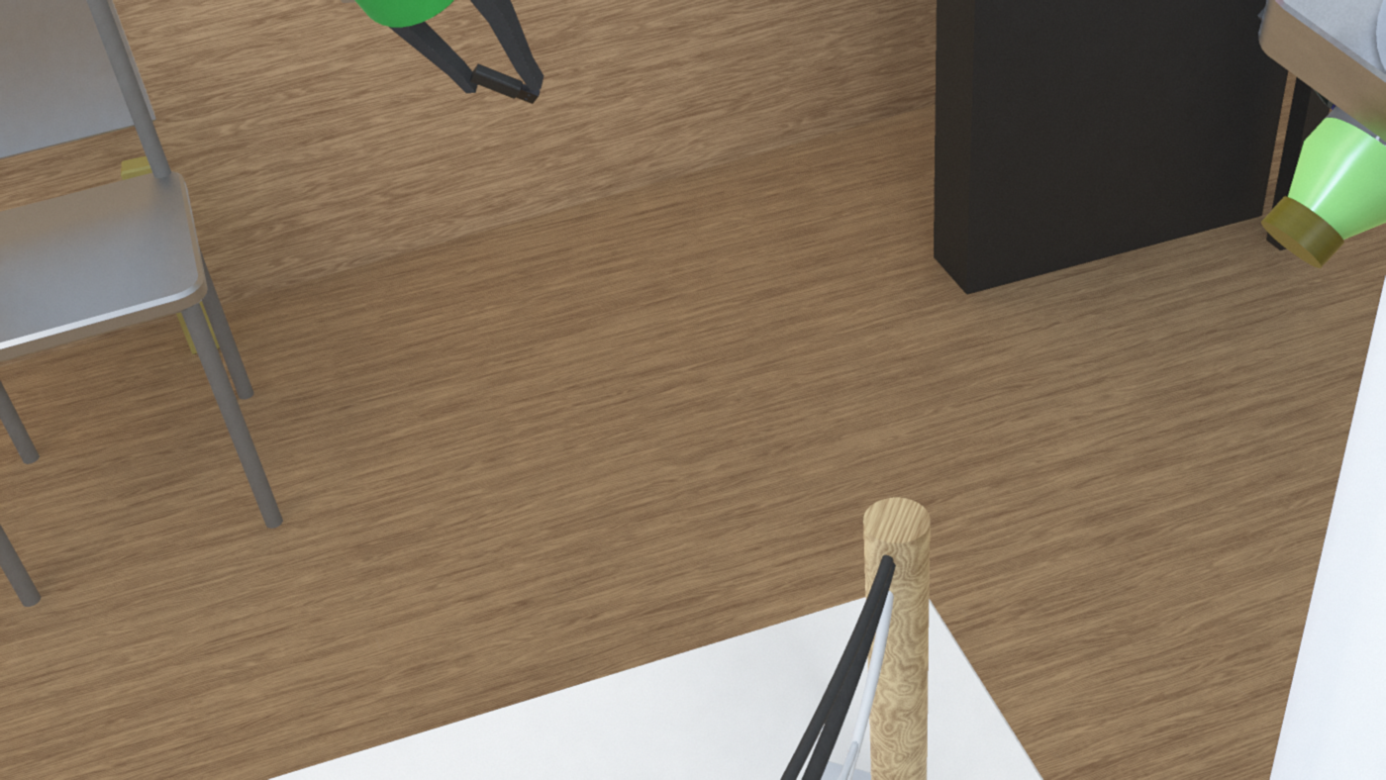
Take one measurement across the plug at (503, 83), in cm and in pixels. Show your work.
True span: about 4.2 cm
Edges: (472, 71), (536, 97)
Span in the image = sqrt((536 - 472)^2 + (97 - 71)^2) = 69 px
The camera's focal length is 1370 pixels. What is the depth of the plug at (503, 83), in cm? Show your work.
Distance = focal length * true span / span in the image = 1370 * 4.2 / 69 = 83.4 cm
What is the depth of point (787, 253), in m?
2.71
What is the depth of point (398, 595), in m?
2.07
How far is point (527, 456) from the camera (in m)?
2.30
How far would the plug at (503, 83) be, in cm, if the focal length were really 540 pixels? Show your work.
Distance = focal length * true span / span in the image = 540 * 4.2 / 69 = 32.9 cm
